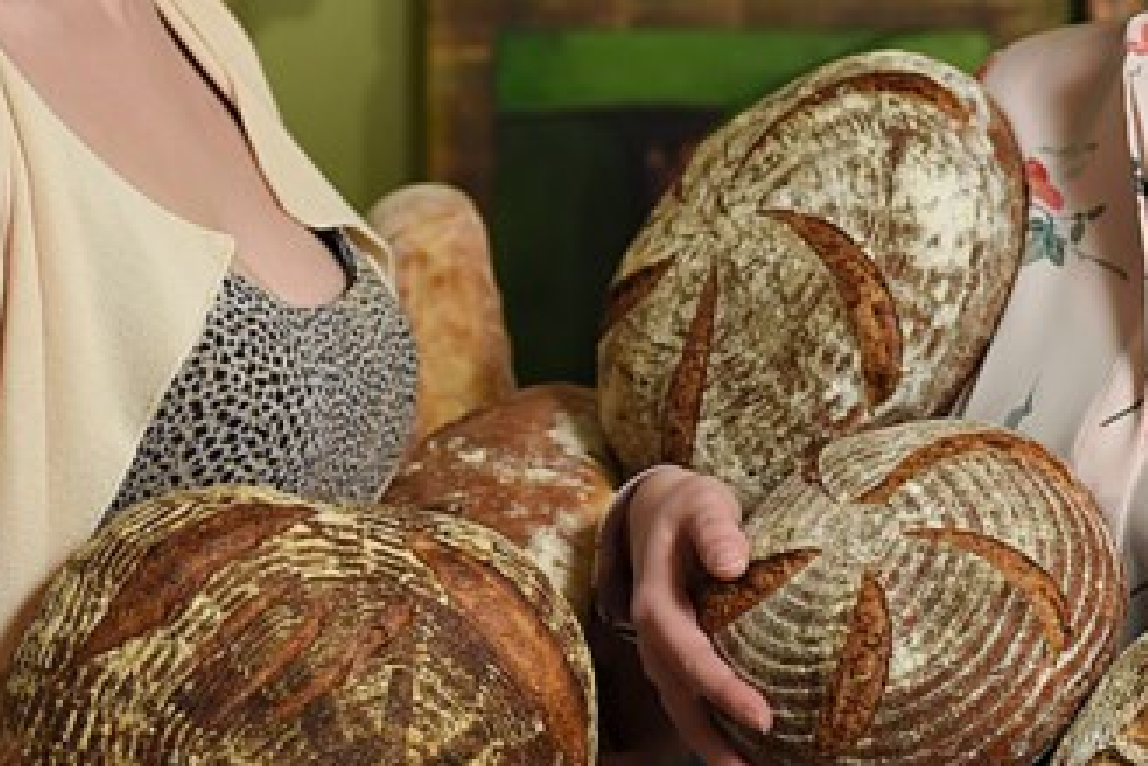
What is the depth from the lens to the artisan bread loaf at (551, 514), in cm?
134.4
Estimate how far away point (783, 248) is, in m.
1.31
